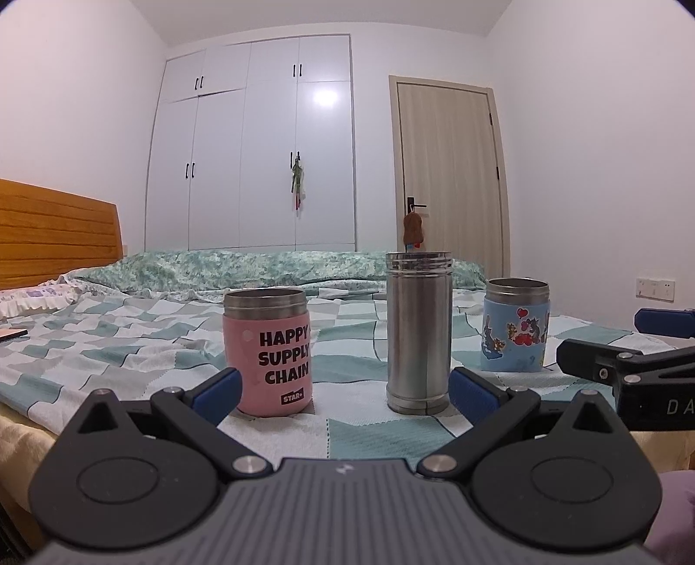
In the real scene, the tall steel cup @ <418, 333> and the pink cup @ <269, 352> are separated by 0.13 m, point to point.
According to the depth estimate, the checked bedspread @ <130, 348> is 0.43 m from the camera.
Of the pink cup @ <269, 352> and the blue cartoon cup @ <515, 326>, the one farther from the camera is the blue cartoon cup.
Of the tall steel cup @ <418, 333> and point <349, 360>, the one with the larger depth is point <349, 360>.
